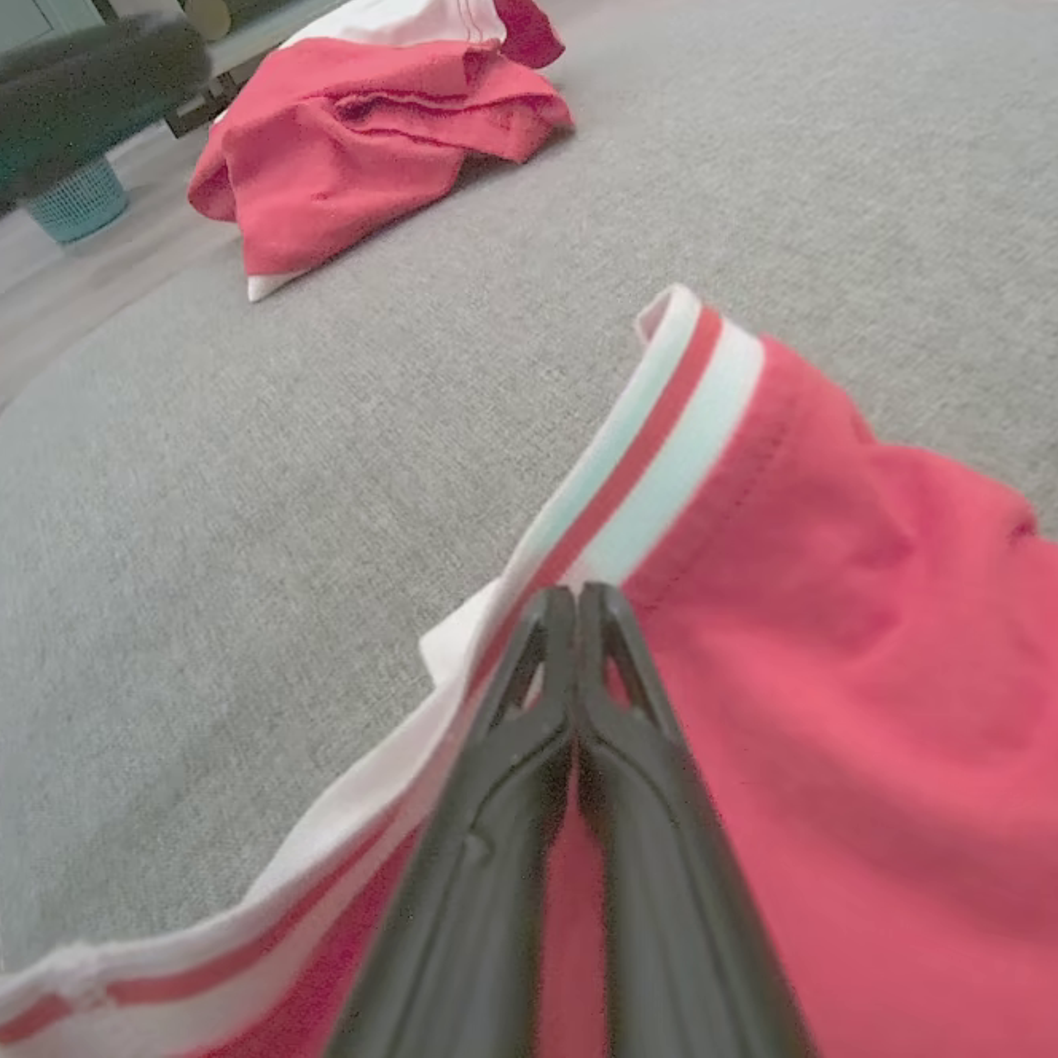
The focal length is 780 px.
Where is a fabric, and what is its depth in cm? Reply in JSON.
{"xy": [399, 88], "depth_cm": 30.2}
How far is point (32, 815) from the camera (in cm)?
19.1
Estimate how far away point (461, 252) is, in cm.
27.0
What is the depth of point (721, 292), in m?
0.20
